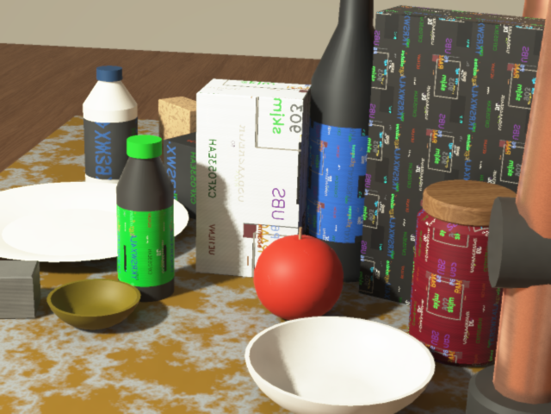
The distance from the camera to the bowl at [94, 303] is 87 cm.
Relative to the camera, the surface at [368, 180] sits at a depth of 88 cm.
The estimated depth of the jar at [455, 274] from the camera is 76 cm.
